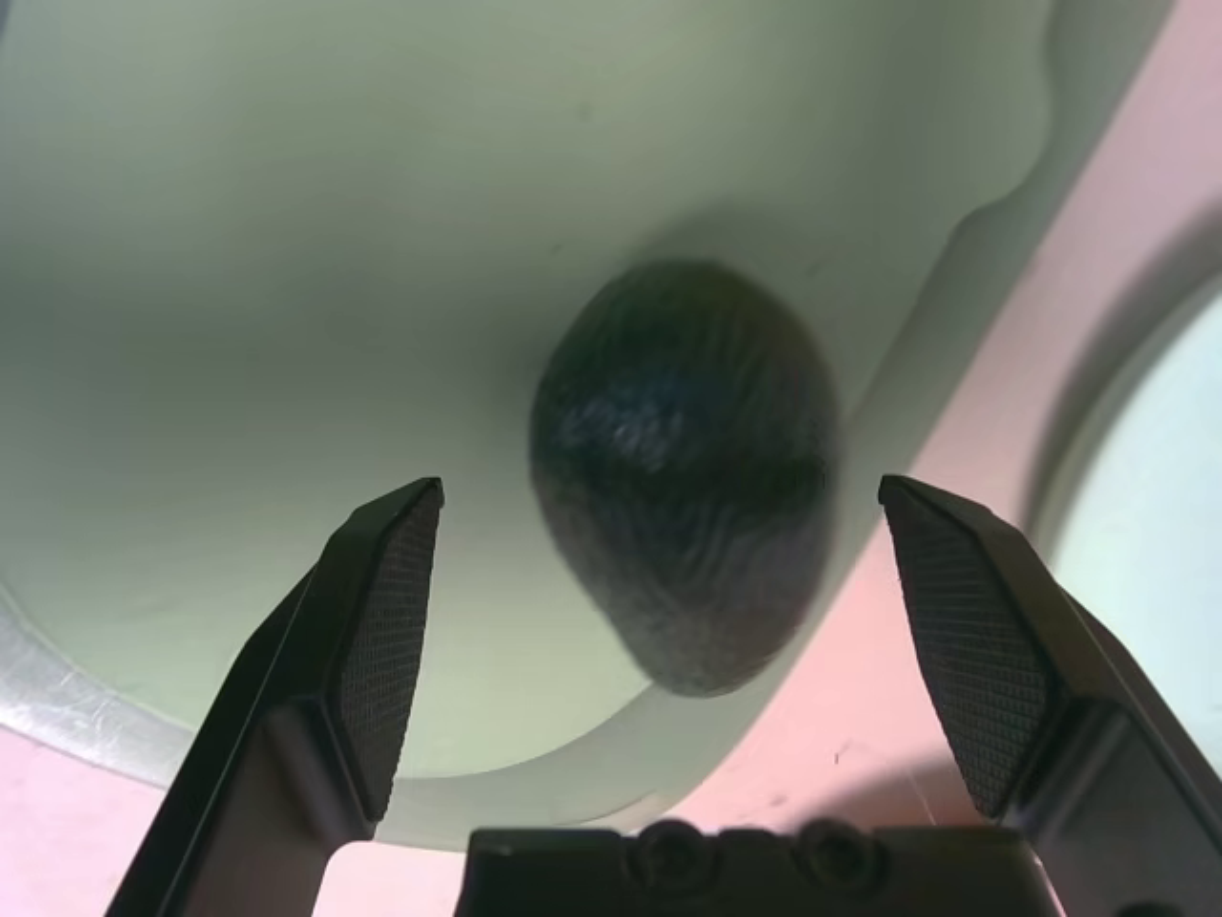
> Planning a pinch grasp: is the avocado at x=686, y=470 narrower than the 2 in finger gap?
no
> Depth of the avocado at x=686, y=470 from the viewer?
12.6 cm
